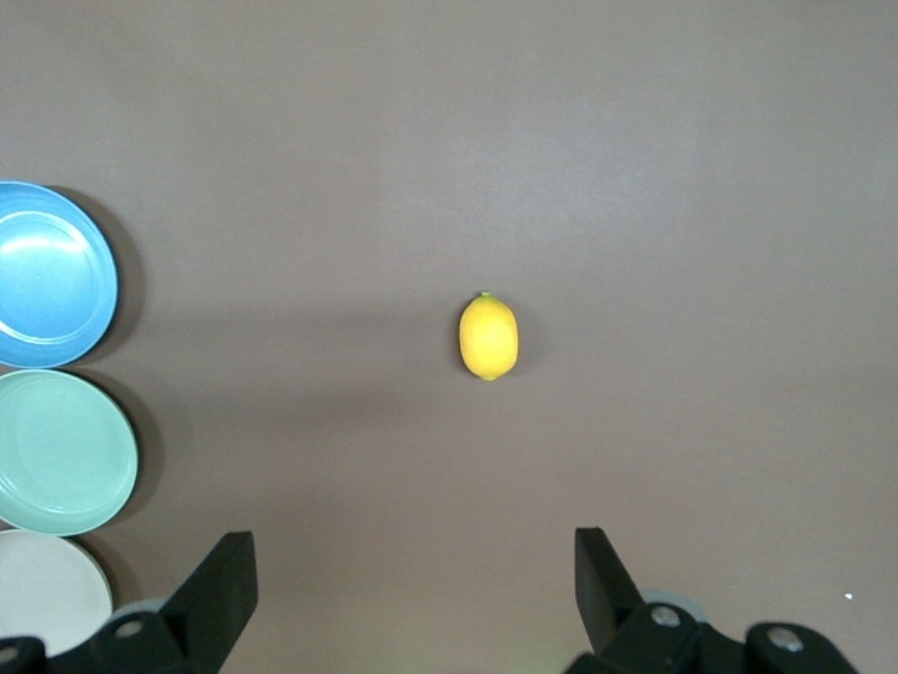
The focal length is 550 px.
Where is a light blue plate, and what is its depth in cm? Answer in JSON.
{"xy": [58, 266], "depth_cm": 58.5}
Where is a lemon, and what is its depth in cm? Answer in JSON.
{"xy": [487, 329], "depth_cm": 54.6}
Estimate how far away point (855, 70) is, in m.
0.56
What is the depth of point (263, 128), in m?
0.57
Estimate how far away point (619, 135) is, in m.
0.57
